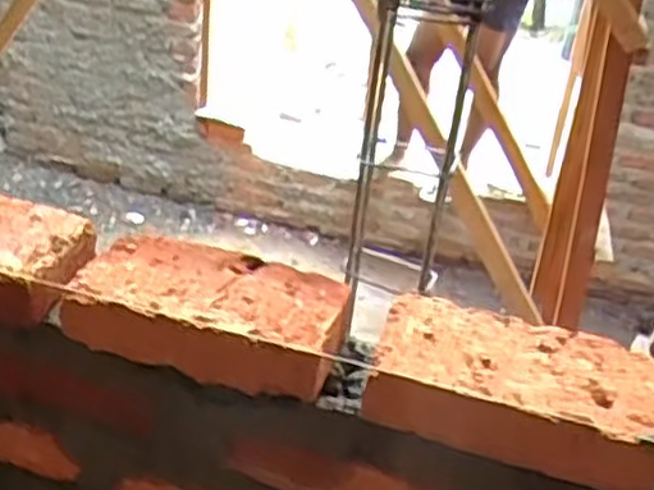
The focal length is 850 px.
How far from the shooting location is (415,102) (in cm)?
192.3

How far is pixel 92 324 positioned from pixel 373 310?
2.190m

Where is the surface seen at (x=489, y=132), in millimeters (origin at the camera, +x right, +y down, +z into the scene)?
(501, -347, 2635)

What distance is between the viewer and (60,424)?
681mm

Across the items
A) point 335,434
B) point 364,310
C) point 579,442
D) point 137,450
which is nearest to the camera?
point 579,442

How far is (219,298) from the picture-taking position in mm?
617

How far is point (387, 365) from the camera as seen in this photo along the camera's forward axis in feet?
1.893

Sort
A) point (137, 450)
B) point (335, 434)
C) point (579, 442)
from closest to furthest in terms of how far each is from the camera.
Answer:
point (579, 442) < point (335, 434) < point (137, 450)

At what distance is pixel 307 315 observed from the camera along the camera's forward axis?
1.993ft

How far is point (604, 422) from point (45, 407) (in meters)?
0.420

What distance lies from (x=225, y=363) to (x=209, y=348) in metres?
0.016

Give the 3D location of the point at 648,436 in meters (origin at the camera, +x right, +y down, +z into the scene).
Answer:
(0.202, 0.121, 0.547)

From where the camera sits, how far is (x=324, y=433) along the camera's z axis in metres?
0.612

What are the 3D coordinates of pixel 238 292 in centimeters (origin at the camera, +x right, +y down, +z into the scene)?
(-6.4, 3.4, 62.0)

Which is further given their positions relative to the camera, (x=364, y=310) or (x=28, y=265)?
(x=364, y=310)

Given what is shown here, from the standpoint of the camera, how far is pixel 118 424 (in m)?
0.662

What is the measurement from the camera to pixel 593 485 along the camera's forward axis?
1.876 ft

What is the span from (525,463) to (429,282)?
2.648 ft

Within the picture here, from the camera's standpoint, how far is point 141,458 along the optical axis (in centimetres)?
67.5

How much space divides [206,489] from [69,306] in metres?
0.183

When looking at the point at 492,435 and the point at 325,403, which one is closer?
the point at 492,435

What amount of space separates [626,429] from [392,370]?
0.152 meters

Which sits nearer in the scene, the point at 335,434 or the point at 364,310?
the point at 335,434
